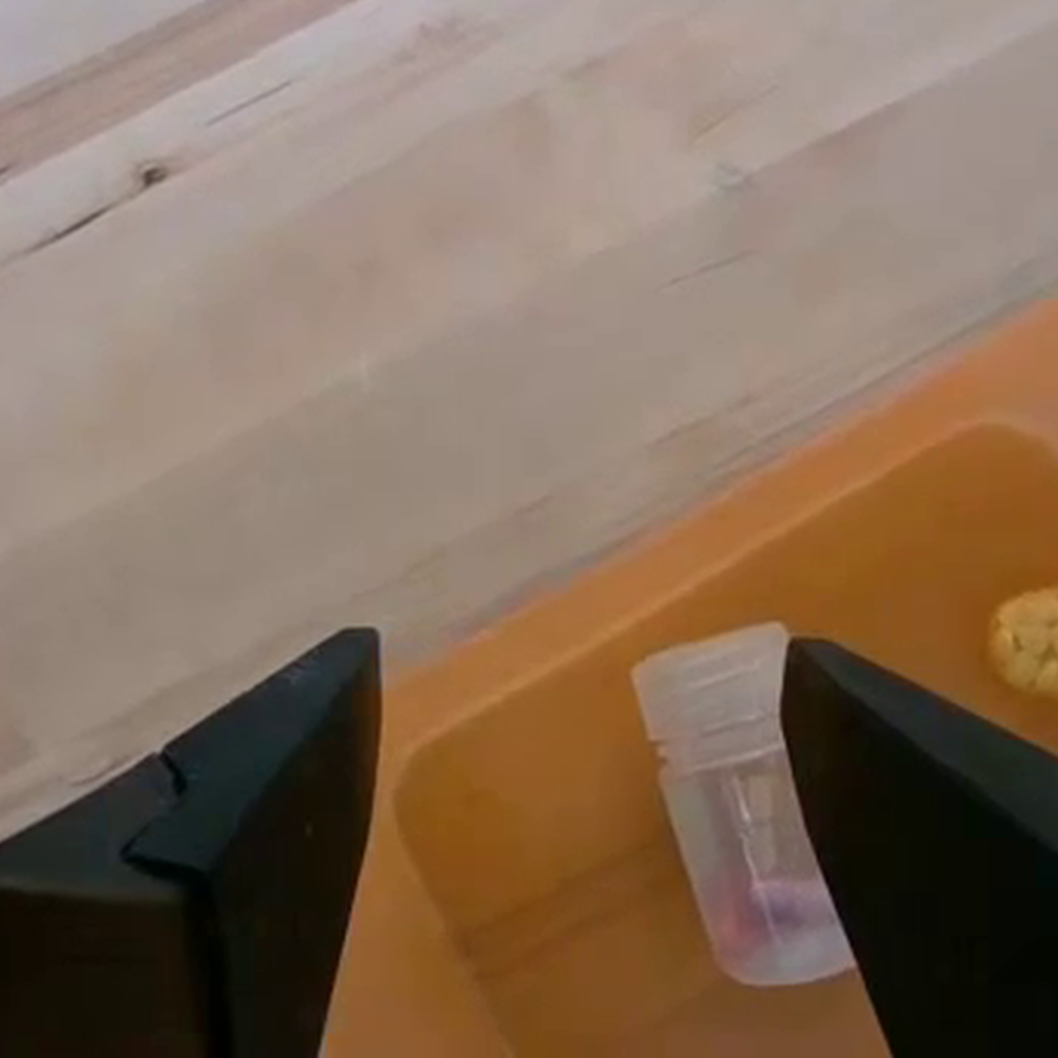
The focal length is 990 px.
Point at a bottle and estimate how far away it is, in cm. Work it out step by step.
Pixel: (713, 680)
Edges: (707, 639), (775, 984)
Apparent size = √((775 - 707)² + (984 - 639)²) = 352 px
Actual size ≈ 6.5 cm
Distance = focal length × actual size / apparent size = 990 × 6.5 / 352 = 18.3 cm
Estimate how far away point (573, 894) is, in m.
0.21
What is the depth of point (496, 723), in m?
0.22
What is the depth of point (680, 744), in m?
0.19
